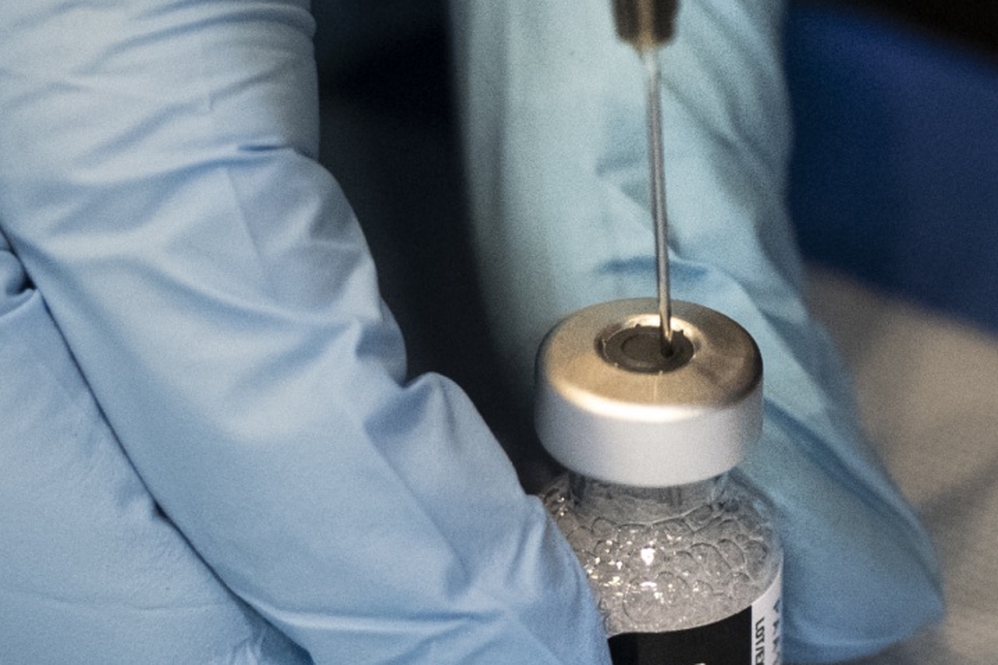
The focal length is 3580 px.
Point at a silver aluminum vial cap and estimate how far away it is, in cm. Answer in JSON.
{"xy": [647, 394], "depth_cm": 21.1}
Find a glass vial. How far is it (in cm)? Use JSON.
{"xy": [670, 569], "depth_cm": 21.9}
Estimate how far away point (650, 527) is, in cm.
22.0
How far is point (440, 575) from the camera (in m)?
0.214
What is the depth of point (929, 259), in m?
0.284
